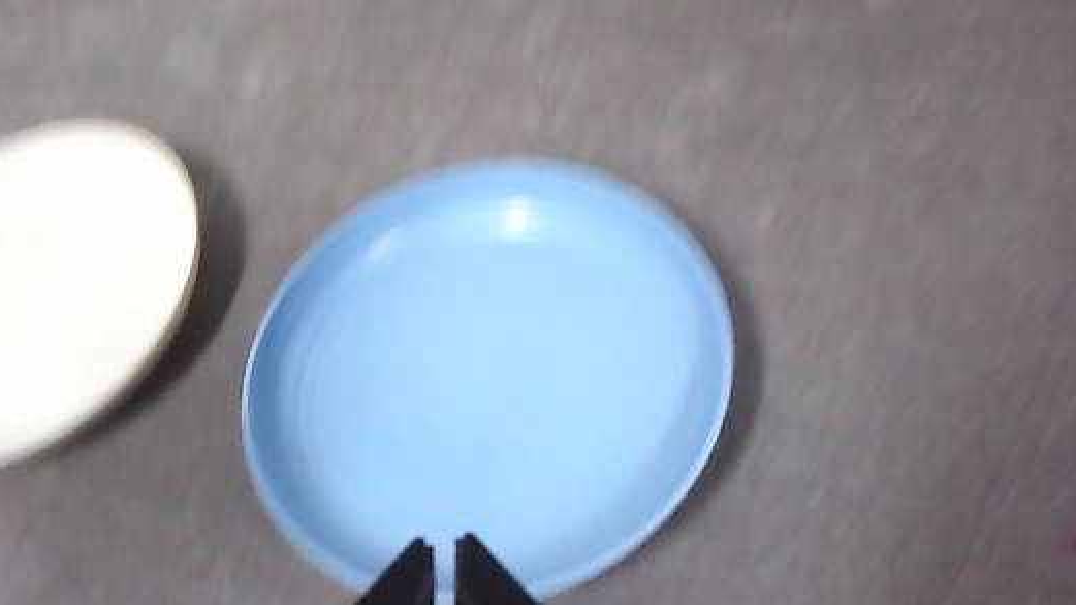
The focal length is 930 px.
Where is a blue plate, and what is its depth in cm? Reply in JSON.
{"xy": [490, 358], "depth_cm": 40.2}
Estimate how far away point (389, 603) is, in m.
0.100
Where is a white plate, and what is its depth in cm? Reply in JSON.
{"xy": [21, 294], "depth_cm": 48.6}
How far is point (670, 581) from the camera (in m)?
0.338
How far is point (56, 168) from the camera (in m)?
0.512
